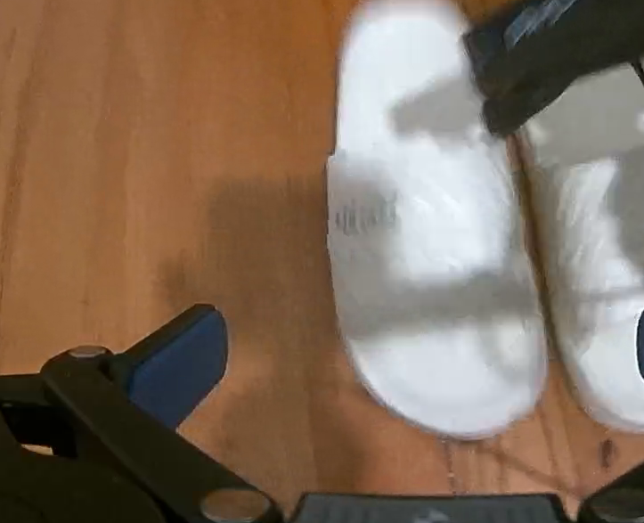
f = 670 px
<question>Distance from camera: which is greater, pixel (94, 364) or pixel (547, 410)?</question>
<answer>Pixel (547, 410)</answer>
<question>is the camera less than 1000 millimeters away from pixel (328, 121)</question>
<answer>Yes</answer>
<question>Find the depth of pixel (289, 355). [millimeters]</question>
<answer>375 millimeters</answer>
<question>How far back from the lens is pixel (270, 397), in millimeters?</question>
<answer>368 millimeters</answer>
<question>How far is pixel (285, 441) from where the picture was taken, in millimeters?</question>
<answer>359 millimeters</answer>
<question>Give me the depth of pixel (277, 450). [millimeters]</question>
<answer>358 millimeters</answer>
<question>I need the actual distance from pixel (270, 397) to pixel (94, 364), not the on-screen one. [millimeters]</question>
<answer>274 millimeters</answer>
